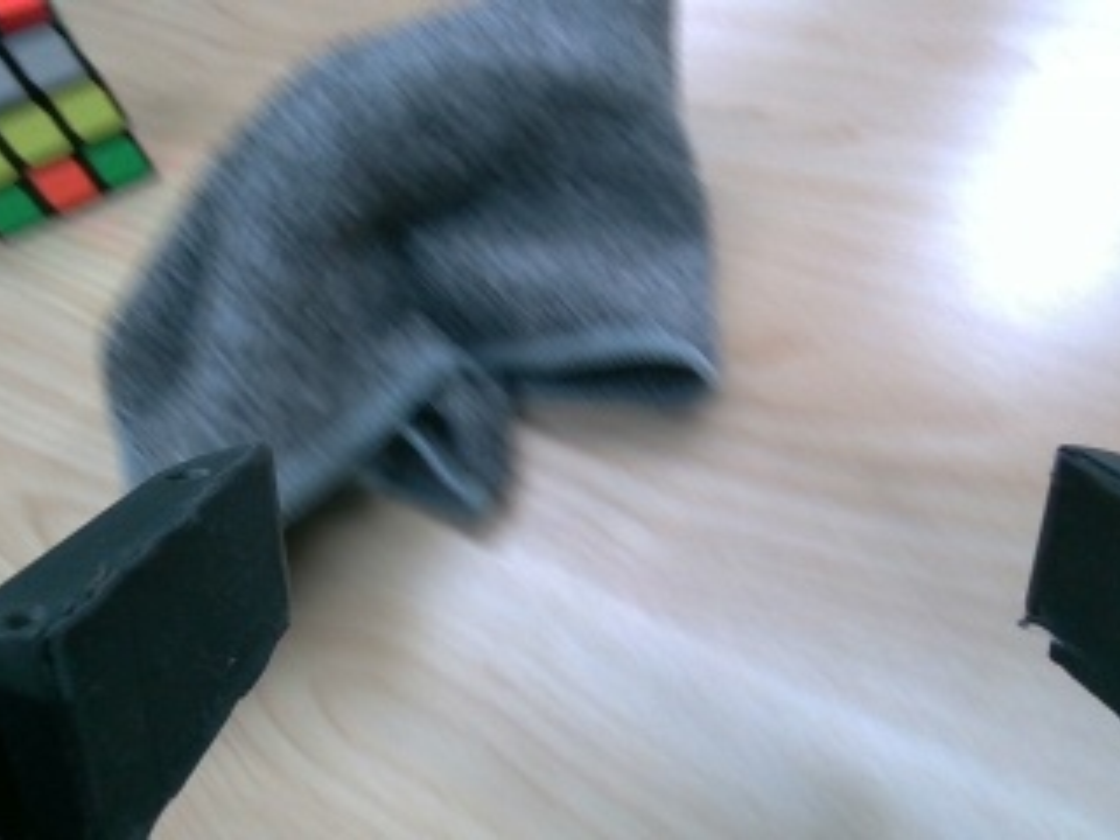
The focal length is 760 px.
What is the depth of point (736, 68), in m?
0.282
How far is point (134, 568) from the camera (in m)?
0.063
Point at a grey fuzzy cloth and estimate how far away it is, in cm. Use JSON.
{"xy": [432, 257], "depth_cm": 18.0}
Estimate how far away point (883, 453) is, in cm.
17.5
